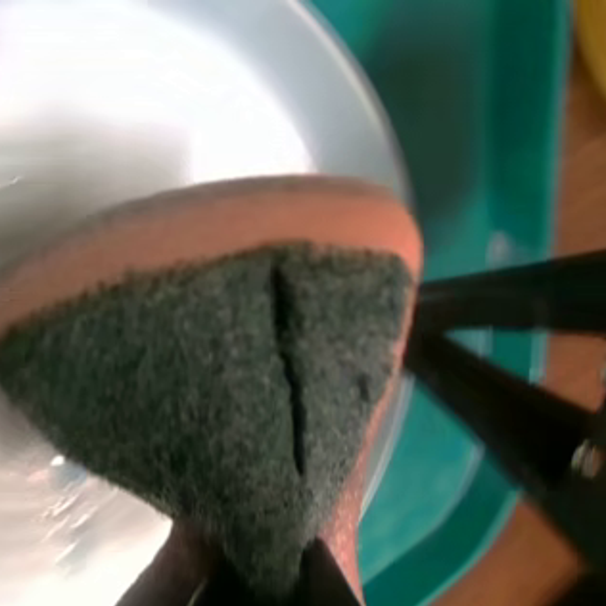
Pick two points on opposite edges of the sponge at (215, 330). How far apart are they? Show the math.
Actual size ≈ 4.9 cm
Edge pixels: (108, 478), (326, 179)
Size in pixels = √((326 − 108)² + (478 − 179)²) = 370 px
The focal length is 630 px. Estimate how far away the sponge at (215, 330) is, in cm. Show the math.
Distance from the camera = focal length × actual size ÷ size in pixels = 630 × 4.9 ÷ 370 = 8.3 cm
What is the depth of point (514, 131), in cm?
18.9
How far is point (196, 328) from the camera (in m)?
0.076
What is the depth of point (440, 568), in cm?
24.5
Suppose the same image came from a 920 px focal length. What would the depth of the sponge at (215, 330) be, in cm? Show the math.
Distance from the camera = focal length × actual size ÷ size in pixels = 920 × 4.9 ÷ 370 = 12.2 cm
